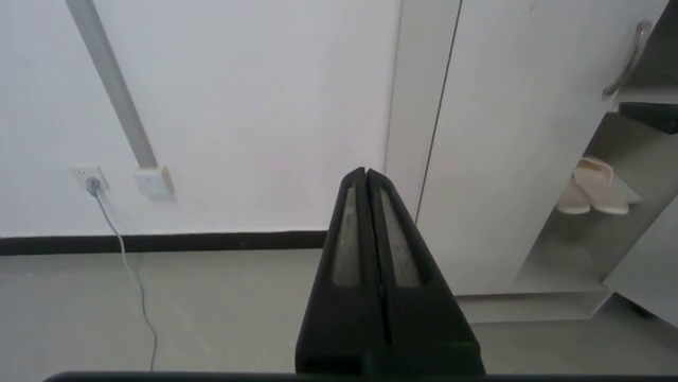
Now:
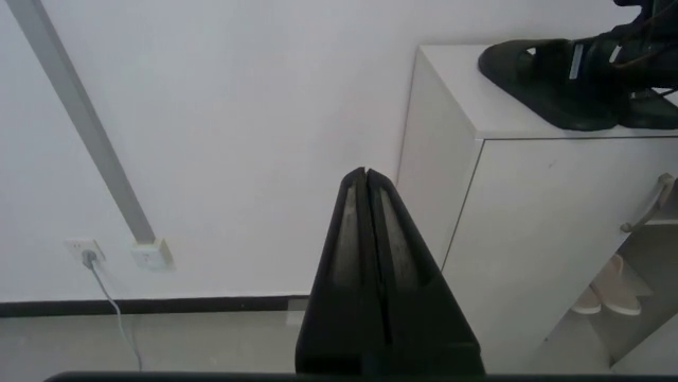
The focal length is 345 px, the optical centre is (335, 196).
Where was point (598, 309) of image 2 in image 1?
[586, 209]
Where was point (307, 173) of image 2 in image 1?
[305, 89]
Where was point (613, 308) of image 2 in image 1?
[602, 208]
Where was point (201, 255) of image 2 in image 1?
[203, 183]
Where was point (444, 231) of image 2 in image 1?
[433, 92]
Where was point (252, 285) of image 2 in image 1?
[253, 220]
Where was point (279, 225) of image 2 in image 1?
[278, 149]
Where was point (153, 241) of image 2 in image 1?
[155, 166]
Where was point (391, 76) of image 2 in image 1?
out of view
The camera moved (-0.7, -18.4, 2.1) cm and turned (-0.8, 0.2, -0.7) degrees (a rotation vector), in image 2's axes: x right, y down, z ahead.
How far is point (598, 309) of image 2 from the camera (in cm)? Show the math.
In image 1: (586, 209)
Lens distortion: small
Corrected for the turn = (586, 209) rotated by (0.8, -0.2, 0.7) degrees = (584, 207)
Disparity in y = 207 - 309 = -102 px
Pixels from centre = 207 - 196 = 11 px
Depth = (focal length * move down - pixels from centre * move ahead) / disparity = (345 * (-18.4) - 11 * 2.1) / (-102) = (-6348 - 23.1) / (-102) = -6371.1 / (-102) = 62.5 cm
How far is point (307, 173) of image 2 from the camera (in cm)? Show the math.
In image 1: (305, 89)
Lens distortion: small
Corrected for the turn = (305, 89) rotated by (0.8, -0.2, 0.7) degrees = (305, 83)
Disparity in y = 83 - 173 = -90 px
Pixels from centre = 83 - 196 = -113 px
Depth = (focal length * move down - pixels from centre * move ahead) / disparity = (345 * (-18.4) - (-113) * 2.1) / (-90) = (-6348 - (-237.3)) / (-90) = -6110.7 / (-90) = 67.9 cm
